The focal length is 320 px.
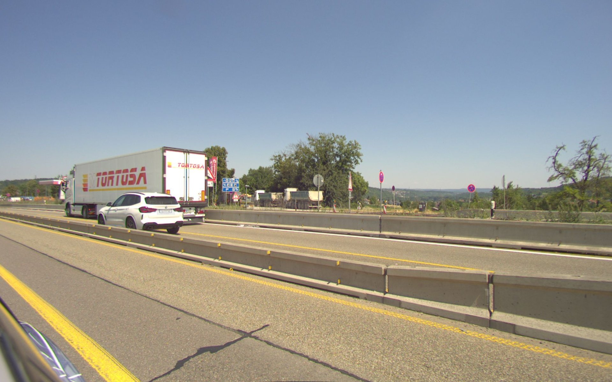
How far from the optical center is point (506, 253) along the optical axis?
8945 mm

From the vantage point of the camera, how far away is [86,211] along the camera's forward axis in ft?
75.1

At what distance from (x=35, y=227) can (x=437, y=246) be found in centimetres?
1954

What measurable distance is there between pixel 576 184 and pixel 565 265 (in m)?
40.0

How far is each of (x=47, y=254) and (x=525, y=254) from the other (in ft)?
42.8

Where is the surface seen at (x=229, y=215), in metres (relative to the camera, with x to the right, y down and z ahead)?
(-4.01, 1.38, 17.68)

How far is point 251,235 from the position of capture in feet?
44.5

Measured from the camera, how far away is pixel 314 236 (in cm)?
1328

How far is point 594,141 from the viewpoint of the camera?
1450 inches

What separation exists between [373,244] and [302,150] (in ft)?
168

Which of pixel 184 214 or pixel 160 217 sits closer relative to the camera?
pixel 160 217

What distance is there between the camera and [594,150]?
36.3 meters

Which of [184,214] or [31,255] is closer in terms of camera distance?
[31,255]

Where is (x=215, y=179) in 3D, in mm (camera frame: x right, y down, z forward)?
(-4743, -565, 17551)

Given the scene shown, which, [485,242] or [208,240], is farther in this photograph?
[208,240]

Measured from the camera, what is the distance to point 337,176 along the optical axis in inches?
2360

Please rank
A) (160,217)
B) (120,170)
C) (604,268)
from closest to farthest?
(604,268) < (160,217) < (120,170)

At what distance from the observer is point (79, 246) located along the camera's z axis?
1002 centimetres

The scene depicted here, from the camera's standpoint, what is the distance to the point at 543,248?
8.86 m

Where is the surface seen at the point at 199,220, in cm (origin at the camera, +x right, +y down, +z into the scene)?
(-387, 112, 1202)

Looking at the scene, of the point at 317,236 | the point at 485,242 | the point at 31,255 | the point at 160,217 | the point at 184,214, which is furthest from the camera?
the point at 317,236

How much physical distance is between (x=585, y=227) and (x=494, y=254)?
7.42 feet

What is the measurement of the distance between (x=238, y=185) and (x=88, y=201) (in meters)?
27.3
